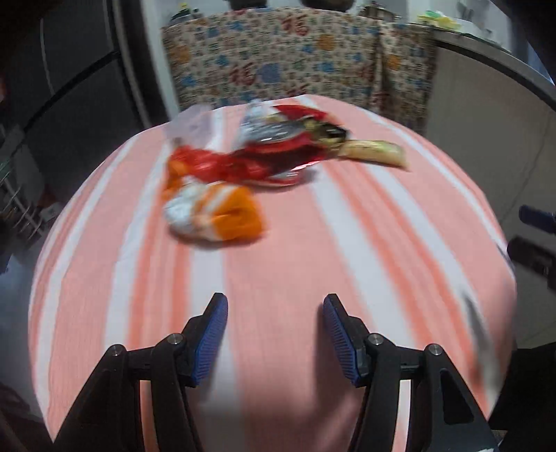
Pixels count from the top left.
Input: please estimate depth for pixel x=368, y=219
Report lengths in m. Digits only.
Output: 0.185
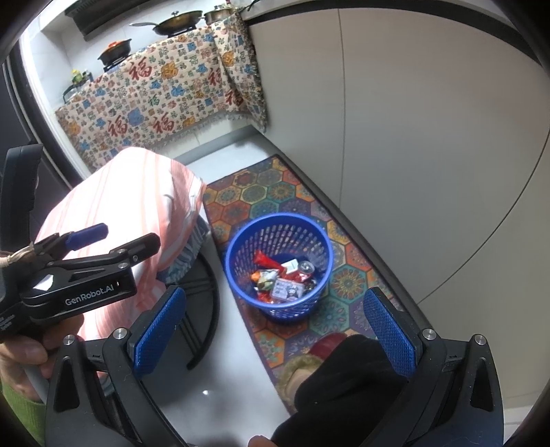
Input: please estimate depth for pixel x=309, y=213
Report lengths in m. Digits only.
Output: 0.884
